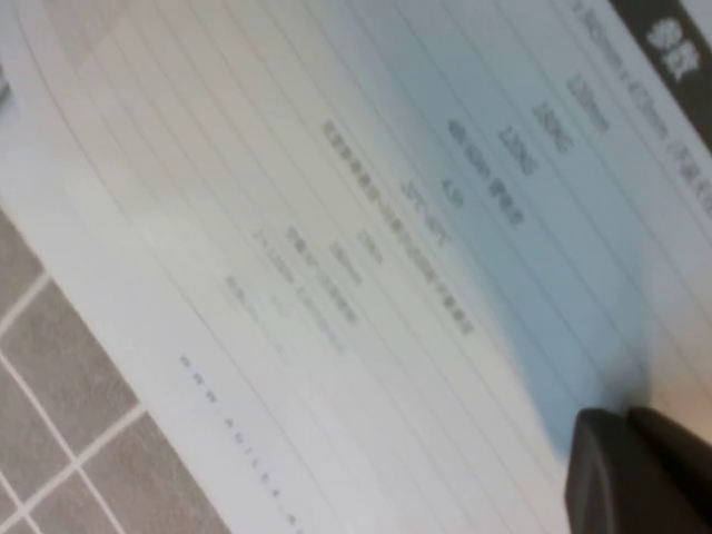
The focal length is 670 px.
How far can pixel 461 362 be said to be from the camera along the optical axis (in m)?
0.136

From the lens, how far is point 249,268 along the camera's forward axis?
15.6cm

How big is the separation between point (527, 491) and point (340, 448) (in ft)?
0.139

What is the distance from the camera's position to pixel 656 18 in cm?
10.8

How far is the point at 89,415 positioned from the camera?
20.3 centimetres

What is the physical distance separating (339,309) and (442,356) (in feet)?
0.081

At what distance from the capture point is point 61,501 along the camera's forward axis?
0.220 m

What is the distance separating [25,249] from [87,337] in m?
0.031

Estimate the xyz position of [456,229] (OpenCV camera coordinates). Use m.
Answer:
(0.020, -0.010, 0.131)

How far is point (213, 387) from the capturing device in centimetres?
17.0

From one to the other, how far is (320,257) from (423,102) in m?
0.039

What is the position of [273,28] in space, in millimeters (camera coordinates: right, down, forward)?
(-17, -52, 140)

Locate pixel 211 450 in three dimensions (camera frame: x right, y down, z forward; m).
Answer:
(-0.037, 0.044, 0.176)

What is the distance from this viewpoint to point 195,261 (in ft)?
0.537

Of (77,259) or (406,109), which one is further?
(77,259)

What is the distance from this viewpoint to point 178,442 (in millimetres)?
179

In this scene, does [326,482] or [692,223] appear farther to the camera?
[326,482]

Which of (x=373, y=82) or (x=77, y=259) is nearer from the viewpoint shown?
(x=373, y=82)

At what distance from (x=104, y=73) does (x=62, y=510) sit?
141 mm

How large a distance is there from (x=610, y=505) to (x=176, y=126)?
4.73 inches

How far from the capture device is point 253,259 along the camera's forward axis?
0.508ft
